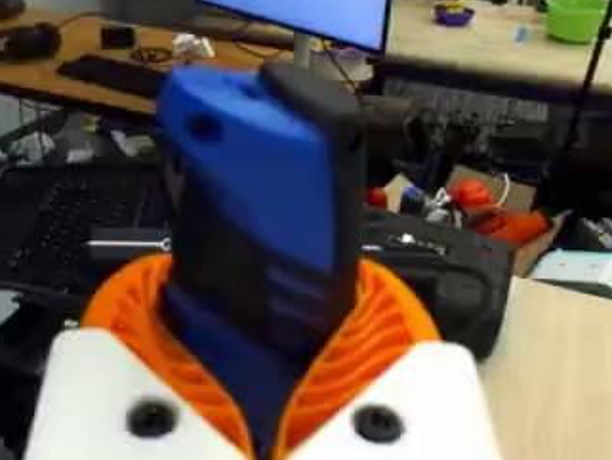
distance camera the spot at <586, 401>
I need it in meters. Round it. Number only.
0.71

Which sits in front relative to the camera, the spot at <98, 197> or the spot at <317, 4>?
spot at <98, 197>

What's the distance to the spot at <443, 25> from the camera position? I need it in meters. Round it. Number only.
2.73

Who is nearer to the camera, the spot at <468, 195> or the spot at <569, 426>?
spot at <569, 426>

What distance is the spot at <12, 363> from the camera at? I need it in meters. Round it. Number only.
0.36

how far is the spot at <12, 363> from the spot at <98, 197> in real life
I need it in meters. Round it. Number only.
0.63

